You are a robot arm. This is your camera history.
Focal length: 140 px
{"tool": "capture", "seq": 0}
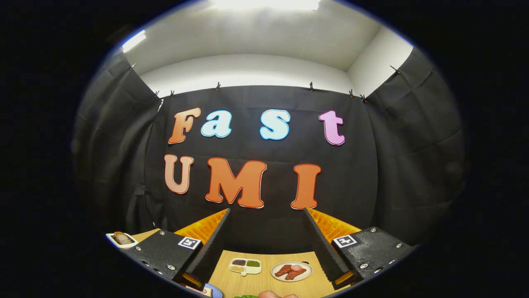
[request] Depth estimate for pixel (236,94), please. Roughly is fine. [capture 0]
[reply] Approximately 42 in
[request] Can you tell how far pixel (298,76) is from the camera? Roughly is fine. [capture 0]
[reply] Approximately 82 in
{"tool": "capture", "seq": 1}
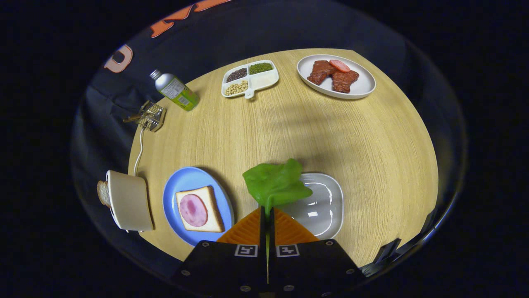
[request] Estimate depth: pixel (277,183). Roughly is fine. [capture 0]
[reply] Approximately 30 in
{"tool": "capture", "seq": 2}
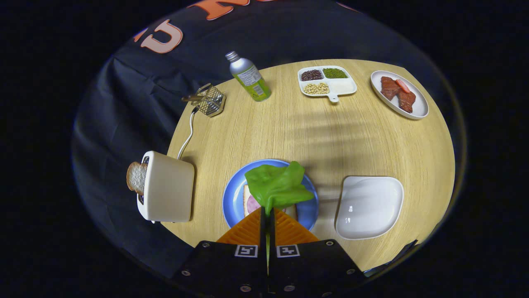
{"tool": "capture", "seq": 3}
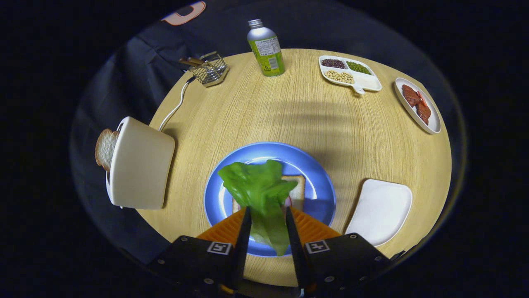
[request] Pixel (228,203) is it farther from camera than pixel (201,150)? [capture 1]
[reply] No
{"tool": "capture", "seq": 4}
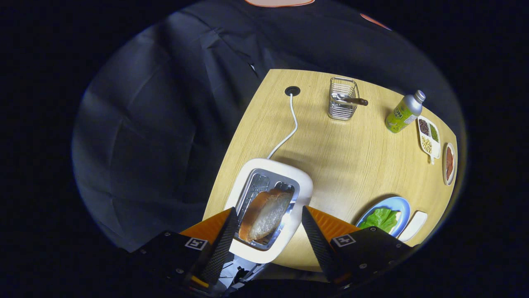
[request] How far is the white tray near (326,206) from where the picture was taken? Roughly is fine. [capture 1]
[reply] Approximately 8 in
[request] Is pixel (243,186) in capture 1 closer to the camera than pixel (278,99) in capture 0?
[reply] Yes
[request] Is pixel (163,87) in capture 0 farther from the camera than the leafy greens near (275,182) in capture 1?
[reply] Yes
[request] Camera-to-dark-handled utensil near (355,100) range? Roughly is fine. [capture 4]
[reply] Approximately 8 in
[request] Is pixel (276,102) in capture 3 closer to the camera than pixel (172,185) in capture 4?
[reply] Yes
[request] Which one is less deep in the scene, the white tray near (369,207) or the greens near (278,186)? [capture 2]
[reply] The greens
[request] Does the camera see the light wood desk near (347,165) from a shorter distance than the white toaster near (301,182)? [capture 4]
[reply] No
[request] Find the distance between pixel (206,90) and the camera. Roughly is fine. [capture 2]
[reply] Approximately 17 in
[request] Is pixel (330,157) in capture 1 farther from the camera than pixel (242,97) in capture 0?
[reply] No
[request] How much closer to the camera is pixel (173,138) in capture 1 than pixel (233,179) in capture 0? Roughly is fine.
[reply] 17 in
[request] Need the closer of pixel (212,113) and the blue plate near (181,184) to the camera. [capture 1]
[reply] The blue plate near (181,184)
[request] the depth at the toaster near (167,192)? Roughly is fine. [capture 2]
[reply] Approximately 11 in
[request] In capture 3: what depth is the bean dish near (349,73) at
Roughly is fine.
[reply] Approximately 10 in
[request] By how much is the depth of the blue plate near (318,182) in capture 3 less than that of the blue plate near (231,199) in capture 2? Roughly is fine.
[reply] 4 in
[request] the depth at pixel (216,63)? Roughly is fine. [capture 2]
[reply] Approximately 22 in
